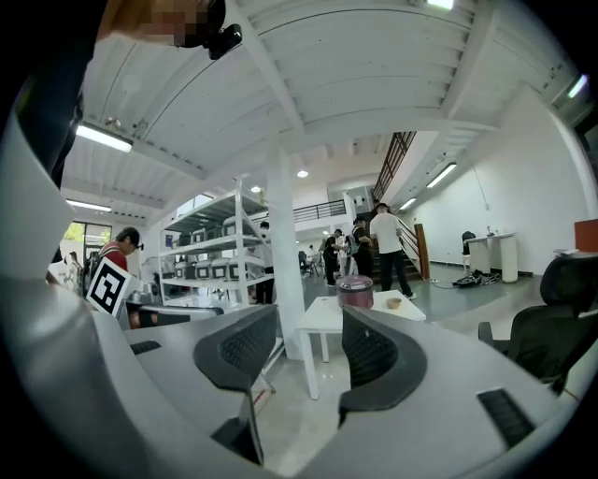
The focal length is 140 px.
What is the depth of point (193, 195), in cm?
228.5
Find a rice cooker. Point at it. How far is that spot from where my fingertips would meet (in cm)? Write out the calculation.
Where the fingertips would meet: pixel (297, 304), depth ≈ 10.7 cm
Rice cooker: pixel (355, 293), depth ≈ 81.4 cm
Ahead = object depth − fingertip depth = 81.4 − 10.7 = 70.7 cm
Right of the fingertips ≈ 31.3 cm
Down from the fingertips ≈ 29.0 cm
Total distance = √(ahead² + right² + down²) = √(70.7² + 31.3² + 29.0²) = 82.6 cm
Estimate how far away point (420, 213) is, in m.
4.267
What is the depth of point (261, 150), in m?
1.781
